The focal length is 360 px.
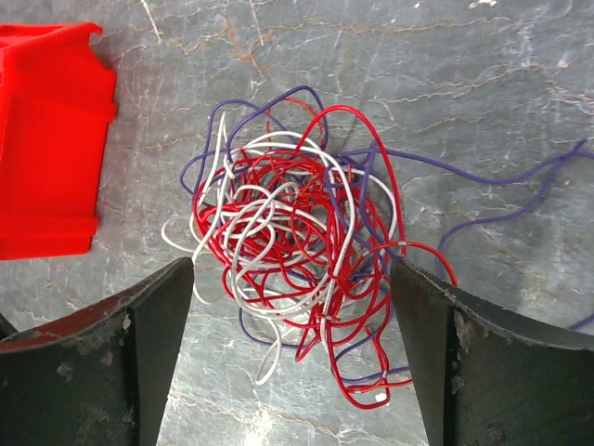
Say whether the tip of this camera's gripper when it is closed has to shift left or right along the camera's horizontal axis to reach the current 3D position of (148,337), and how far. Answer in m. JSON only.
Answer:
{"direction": "left", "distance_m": 0.040}

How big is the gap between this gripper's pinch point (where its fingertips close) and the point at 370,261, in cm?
5.8

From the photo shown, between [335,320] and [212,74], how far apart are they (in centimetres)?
17.4

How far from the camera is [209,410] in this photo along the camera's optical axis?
24.0 cm

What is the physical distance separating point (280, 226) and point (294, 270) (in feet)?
0.105

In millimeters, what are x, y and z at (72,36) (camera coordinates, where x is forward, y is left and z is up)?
(244, 151, 127)

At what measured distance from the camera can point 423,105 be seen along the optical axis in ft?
0.591

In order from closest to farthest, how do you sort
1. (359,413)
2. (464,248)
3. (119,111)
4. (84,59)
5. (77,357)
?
(77,357) → (464,248) → (359,413) → (84,59) → (119,111)

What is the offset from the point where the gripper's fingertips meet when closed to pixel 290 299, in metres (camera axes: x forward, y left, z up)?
(0.061, 0.000, -0.026)

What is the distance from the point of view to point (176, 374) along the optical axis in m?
0.252

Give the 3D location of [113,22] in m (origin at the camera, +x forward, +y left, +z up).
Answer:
(0.282, 0.143, 0.158)

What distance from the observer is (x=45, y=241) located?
26.2cm

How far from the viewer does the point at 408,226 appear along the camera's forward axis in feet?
0.602

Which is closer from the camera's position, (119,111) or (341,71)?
(341,71)

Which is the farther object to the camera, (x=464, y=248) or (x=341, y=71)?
(x=341, y=71)

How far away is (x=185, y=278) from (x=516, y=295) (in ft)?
0.475

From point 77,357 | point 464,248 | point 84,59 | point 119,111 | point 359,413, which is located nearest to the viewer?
point 77,357

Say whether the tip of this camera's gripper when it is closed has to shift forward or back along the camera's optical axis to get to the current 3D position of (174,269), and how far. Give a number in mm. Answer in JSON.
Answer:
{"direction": "back", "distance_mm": 19}

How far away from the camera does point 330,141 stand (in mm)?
202

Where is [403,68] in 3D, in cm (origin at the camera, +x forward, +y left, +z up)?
(18.4, -5.5, 7.9)

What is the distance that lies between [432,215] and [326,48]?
0.110 m

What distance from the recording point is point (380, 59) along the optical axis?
19.0 centimetres

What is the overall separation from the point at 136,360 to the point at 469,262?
0.146 m

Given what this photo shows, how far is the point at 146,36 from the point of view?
0.872ft

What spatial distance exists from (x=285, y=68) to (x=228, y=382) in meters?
0.199

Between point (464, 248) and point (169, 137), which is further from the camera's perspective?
point (169, 137)

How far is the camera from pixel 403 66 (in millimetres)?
184
